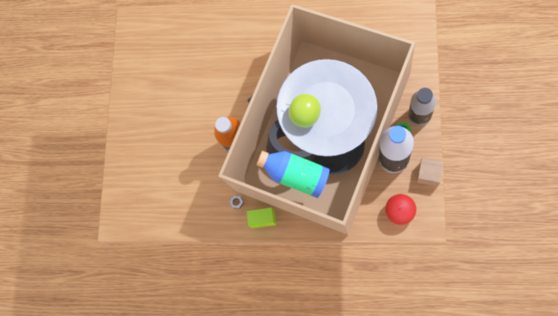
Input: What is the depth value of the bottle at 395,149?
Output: The distance between the lens and the bottle at 395,149 is 1.15 m.
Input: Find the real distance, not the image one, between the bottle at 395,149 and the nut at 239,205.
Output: Between the bottle at 395,149 and the nut at 239,205, the distance is 0.37 m.
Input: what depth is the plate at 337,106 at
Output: In camera coordinates, the plate at 337,106 has a depth of 1.27 m.
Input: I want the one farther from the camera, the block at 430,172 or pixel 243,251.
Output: Checking the block at 430,172 against pixel 243,251, the farther from the camera turns out to be pixel 243,251.
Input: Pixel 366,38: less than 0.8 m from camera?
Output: No.
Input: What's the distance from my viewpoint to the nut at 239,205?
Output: The camera is separated from the nut at 239,205 by 1.33 m.
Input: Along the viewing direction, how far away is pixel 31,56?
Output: Seen from the camera, pixel 31,56 lies at a depth of 2.31 m.
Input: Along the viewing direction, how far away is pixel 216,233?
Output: The camera depth at pixel 216,233 is 1.34 m.
